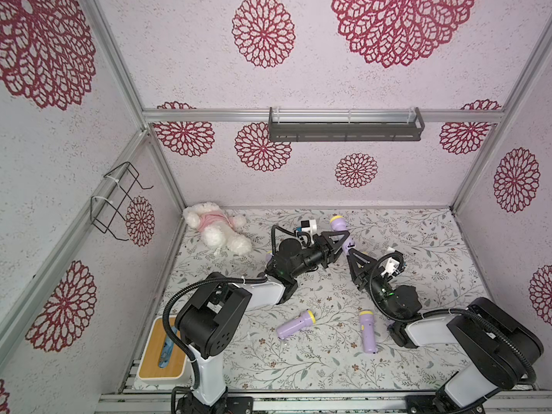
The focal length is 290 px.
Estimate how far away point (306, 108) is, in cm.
94.3
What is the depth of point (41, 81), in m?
0.603
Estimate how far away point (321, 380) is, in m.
0.807
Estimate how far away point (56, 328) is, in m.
0.644
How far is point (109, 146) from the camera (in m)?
0.823
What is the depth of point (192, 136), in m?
1.016
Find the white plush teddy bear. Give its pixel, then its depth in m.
(218, 229), 0.932 m
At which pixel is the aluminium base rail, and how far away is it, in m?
(135, 411), 0.772 m
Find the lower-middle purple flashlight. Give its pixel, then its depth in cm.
(366, 317), 88.9 cm
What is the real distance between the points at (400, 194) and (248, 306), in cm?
92.6
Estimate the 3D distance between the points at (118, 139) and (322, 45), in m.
0.655
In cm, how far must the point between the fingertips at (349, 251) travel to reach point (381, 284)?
12.7
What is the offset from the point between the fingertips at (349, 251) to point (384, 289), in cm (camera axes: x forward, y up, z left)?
-6.5, -9.4, -8.1
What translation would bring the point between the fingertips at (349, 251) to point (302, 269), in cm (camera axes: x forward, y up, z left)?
-3.1, -4.6, 12.9
